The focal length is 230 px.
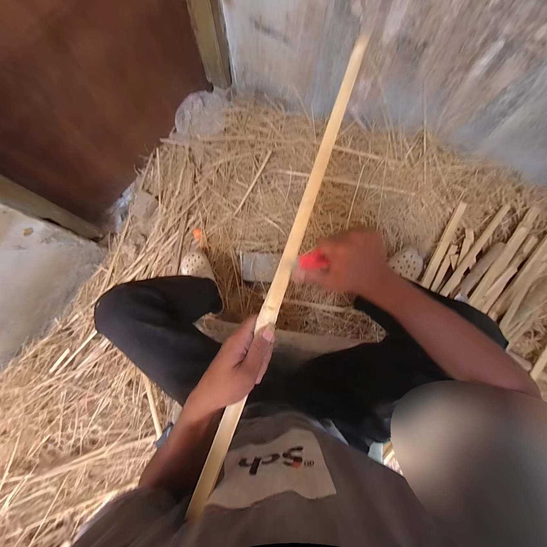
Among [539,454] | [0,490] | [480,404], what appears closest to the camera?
[539,454]

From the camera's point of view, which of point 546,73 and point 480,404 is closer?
point 480,404

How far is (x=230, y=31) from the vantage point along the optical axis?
868mm

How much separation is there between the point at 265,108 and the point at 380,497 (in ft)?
4.162

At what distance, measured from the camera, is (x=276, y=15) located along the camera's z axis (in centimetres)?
73.3

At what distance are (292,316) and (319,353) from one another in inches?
9.55

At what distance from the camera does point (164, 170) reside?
1010 mm

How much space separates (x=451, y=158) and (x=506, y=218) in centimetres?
25.3

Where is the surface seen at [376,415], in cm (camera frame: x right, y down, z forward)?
(20.3, 28.0, 46.0)

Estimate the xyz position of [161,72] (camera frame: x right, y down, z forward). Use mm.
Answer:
(-407, -728, 846)

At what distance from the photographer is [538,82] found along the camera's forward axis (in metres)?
0.540

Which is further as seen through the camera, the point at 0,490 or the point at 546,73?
the point at 0,490

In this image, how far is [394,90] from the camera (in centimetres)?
71.1

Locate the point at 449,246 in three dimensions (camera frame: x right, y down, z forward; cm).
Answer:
(58.2, -9.0, 76.8)

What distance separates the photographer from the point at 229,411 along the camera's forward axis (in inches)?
11.58

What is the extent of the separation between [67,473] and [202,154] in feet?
4.082

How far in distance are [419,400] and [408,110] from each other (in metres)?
0.815

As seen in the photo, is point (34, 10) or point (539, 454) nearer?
point (539, 454)

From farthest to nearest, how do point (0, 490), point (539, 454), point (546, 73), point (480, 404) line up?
point (0, 490)
point (546, 73)
point (480, 404)
point (539, 454)

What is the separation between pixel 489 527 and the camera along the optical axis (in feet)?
0.976

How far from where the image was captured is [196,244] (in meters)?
0.940

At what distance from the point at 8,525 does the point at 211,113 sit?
1543mm

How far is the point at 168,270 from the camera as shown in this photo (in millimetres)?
920
